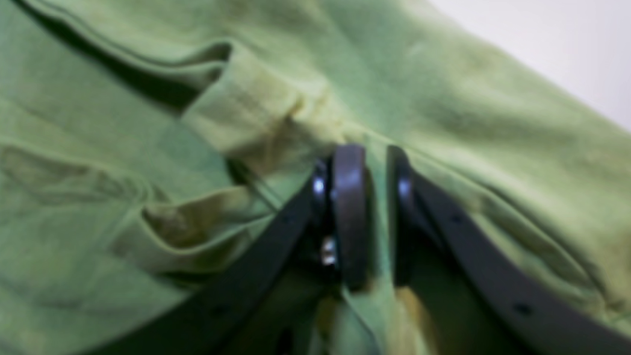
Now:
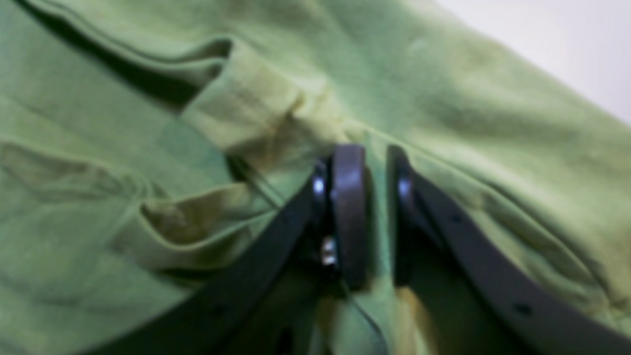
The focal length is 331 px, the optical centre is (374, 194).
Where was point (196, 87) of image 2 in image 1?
[196, 90]
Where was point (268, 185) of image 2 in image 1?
[268, 188]
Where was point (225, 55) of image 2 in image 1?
[225, 59]
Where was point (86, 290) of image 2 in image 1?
[86, 293]
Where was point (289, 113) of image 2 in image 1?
[288, 116]
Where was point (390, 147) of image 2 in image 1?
[390, 148]
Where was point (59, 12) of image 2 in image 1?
[60, 16]
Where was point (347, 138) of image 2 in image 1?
[346, 141]
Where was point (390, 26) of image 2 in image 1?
[389, 31]
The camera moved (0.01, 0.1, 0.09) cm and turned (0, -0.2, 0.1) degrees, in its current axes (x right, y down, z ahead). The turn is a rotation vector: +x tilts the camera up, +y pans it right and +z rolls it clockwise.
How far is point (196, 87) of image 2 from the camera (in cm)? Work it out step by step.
In image 1: (196, 90)
Lens distortion: small
Corrected for the turn = (196, 90) rotated by (0, 0.2, -0.1) degrees = (197, 91)
Shift in y = 91 - 87 = 4 px, too small to triangulate
Estimated depth ≈ 10.4 cm
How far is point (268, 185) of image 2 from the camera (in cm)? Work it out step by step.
In image 1: (268, 188)
Lens distortion: small
Corrected for the turn = (268, 188) rotated by (0, 0.2, -0.1) degrees = (269, 188)
Shift in y = 188 - 185 = 3 px, too small to triangulate
Estimated depth ≈ 10.8 cm
